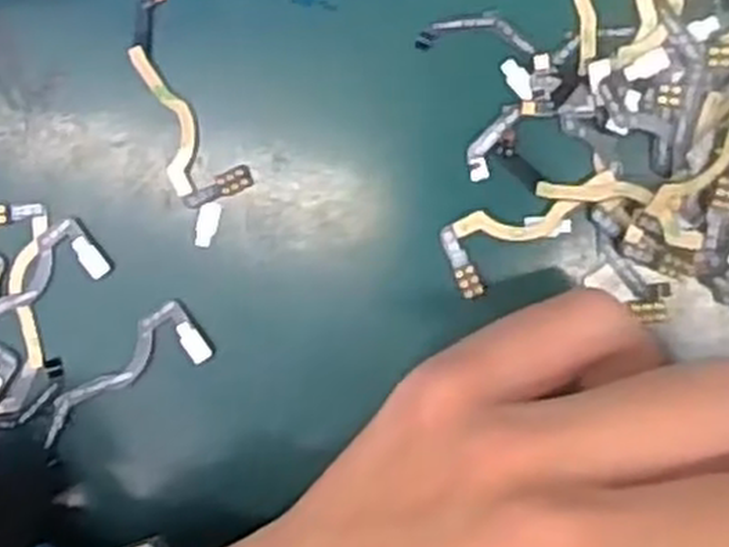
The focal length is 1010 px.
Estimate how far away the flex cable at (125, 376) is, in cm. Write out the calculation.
Edge pixels: (44, 441), (213, 348)
Real span ≈ 4.9 cm
Span in pixels = √((213 - 44)² + (441 - 348)²) = 193 px
Depth = focal length × real span / span in pixels = 1010 × 4.9 / 193 = 25.6 cm
